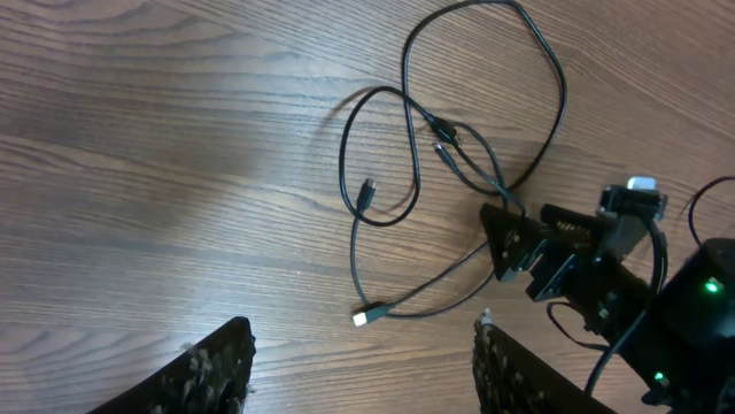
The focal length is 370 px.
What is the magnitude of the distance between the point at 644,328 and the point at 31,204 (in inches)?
19.26

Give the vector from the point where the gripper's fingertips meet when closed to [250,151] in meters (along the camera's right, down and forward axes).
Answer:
(-0.105, -0.084, 0.240)

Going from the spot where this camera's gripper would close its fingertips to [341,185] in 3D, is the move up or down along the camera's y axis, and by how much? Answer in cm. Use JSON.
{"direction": "up", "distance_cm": 5.6}

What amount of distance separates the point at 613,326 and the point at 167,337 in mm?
398

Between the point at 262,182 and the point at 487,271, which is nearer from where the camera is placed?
the point at 262,182

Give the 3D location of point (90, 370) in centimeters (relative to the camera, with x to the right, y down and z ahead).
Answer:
(-25.6, 15.0, 33.9)

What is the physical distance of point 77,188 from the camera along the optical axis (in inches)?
11.75

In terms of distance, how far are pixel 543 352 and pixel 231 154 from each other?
19.84 inches

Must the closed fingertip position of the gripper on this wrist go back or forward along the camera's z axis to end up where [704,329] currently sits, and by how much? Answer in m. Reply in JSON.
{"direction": "forward", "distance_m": 0.154}

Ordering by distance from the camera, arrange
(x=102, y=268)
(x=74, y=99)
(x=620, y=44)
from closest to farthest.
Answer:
1. (x=74, y=99)
2. (x=102, y=268)
3. (x=620, y=44)

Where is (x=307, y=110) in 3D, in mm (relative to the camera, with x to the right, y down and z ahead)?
(-56, -89, 342)

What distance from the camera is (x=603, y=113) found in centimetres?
45.9

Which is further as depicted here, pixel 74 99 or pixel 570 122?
pixel 570 122

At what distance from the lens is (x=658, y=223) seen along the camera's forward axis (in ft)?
1.809

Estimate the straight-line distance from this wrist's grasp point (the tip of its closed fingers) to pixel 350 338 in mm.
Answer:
349

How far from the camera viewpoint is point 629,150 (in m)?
0.491

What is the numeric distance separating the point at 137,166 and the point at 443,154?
28.9cm

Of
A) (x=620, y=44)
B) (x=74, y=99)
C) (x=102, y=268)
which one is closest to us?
(x=74, y=99)

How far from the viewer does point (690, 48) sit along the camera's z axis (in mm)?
479

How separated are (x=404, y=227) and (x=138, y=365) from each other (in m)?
0.295

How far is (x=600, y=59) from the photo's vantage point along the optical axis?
0.436 meters

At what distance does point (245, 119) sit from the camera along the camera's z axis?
1.071 feet

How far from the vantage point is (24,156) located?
0.282 meters

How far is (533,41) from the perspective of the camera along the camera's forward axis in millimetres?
400

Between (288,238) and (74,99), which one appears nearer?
(74,99)

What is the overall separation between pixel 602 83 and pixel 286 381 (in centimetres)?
50.7

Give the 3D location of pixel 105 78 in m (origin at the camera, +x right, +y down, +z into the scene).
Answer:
(-0.204, -0.100, 0.286)
